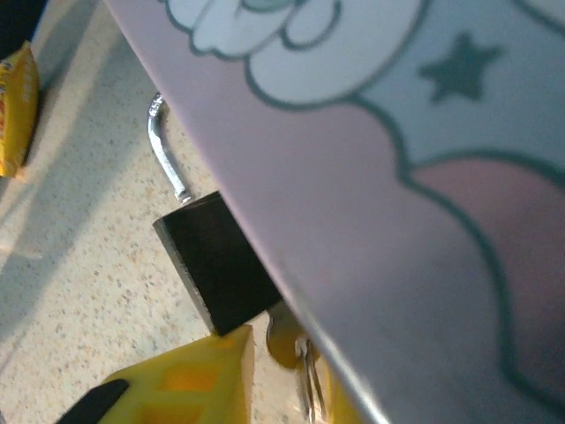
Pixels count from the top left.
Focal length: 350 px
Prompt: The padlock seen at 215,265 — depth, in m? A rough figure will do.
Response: 0.07m

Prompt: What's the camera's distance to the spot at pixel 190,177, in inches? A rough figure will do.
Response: 7in

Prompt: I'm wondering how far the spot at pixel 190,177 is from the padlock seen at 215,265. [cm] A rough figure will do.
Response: 11cm

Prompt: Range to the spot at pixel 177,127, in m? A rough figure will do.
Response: 0.19m

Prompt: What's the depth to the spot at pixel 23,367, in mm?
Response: 223mm

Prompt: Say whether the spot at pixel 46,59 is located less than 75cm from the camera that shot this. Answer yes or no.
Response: yes

